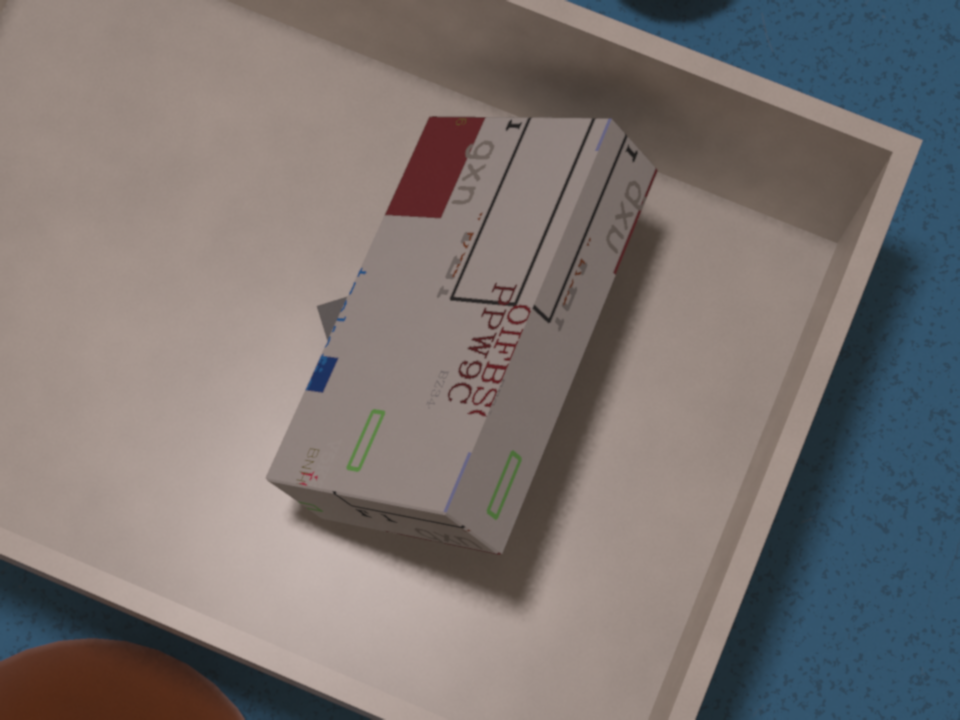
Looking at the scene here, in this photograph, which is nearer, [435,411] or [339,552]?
[435,411]

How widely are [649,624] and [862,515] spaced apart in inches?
3.82

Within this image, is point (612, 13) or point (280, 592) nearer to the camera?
point (280, 592)

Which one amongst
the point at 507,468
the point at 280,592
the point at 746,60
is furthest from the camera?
the point at 746,60

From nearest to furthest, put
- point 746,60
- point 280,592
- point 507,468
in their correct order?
point 507,468, point 280,592, point 746,60

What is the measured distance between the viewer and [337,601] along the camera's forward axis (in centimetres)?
78.1

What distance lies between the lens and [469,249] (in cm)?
73.6

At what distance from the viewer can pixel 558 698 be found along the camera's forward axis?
772 mm

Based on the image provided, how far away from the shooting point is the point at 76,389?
801 millimetres

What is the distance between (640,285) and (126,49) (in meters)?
0.24

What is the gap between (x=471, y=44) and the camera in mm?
768

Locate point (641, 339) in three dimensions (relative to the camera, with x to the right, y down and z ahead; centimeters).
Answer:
(6.6, -0.8, 80.4)

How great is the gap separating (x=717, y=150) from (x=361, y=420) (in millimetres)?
177

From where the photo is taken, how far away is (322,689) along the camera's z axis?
2.159 ft

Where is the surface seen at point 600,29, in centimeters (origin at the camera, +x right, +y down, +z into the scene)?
(4.3, -11.9, 70.9)

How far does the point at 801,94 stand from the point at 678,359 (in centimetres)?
14.1

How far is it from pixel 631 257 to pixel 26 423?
0.840ft

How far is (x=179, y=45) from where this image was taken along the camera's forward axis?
83.4 cm

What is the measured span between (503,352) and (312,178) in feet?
0.53

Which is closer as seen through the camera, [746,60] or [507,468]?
[507,468]

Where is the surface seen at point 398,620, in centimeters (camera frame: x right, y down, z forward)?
(-3.2, 10.3, 78.0)

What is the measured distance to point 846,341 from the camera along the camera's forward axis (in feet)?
2.64

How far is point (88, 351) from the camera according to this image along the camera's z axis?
80.5 centimetres
